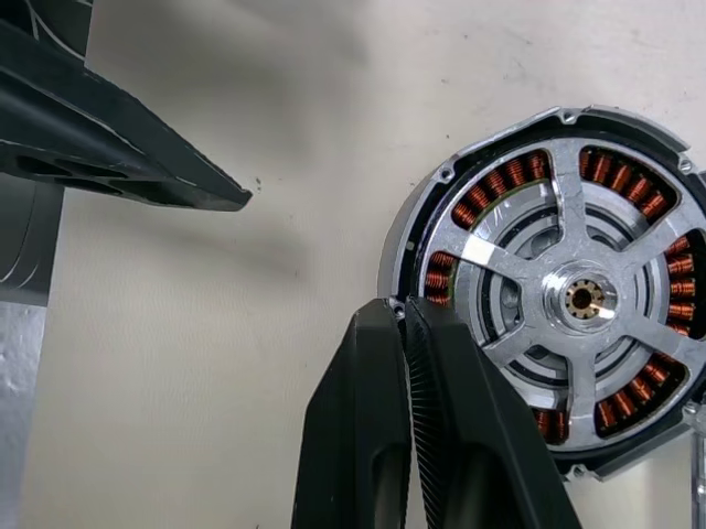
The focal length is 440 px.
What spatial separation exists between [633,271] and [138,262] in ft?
0.421

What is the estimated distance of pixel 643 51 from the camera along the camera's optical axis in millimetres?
176

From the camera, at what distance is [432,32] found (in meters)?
0.152

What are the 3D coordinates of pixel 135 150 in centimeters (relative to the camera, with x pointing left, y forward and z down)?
(3.8, 7.6, -2.0)

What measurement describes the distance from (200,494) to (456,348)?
0.083 metres

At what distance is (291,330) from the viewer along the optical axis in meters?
0.125

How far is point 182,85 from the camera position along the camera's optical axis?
12.7 cm

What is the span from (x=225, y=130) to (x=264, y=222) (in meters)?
0.030

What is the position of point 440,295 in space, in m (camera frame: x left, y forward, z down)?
(-0.023, 0.112, 0.008)

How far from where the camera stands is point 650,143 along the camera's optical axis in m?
0.111

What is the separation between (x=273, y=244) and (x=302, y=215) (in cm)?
1.3

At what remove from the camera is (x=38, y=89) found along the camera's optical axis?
0.069 meters

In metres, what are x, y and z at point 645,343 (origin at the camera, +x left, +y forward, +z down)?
(-0.074, 0.109, 0.020)

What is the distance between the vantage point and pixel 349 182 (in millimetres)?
135

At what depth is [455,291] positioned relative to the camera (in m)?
0.111

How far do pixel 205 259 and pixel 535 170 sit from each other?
0.092 meters

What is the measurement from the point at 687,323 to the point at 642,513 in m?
0.066

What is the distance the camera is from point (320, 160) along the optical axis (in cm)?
13.4

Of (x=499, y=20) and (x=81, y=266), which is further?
(x=499, y=20)

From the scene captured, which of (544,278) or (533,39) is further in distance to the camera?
(533,39)

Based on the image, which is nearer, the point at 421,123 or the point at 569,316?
the point at 569,316
